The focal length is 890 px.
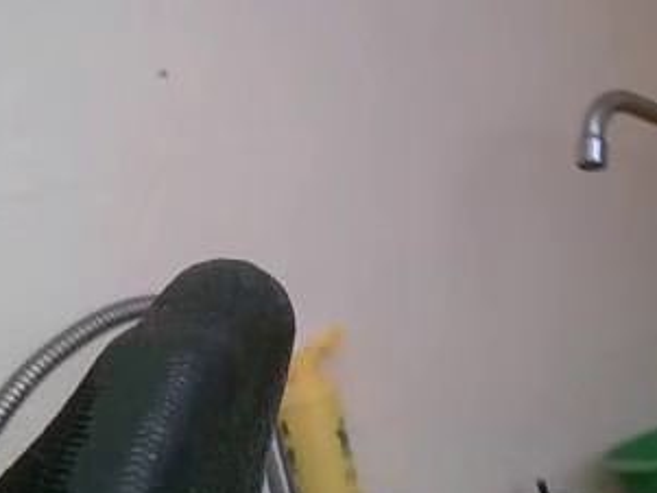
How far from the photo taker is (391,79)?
78.8cm

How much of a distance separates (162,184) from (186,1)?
0.567 ft

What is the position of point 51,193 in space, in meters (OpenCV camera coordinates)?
(-0.211, -0.042, 0.725)

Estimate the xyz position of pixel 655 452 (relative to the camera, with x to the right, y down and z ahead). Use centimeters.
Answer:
(28.0, 17.8, 73.4)

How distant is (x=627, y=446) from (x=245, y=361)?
29.22 inches

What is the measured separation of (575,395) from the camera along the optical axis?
0.764 m

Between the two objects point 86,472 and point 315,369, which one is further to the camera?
point 315,369

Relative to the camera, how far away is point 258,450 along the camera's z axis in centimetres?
8.9

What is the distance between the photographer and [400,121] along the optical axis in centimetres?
78.2

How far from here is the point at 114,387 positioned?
0.074 metres

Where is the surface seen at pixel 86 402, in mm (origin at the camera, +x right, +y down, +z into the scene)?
(-18, 12, 72)

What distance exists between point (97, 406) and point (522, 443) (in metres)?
0.718

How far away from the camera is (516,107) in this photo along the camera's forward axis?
79.2cm

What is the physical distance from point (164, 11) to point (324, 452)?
401 millimetres

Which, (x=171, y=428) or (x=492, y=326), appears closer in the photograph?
(x=171, y=428)

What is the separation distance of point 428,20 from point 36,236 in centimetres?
37.8

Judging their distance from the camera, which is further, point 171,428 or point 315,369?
point 315,369

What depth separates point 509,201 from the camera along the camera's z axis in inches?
30.69

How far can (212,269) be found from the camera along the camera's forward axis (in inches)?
3.82

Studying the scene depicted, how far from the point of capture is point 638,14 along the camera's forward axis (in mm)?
819

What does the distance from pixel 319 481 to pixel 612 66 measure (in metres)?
0.460
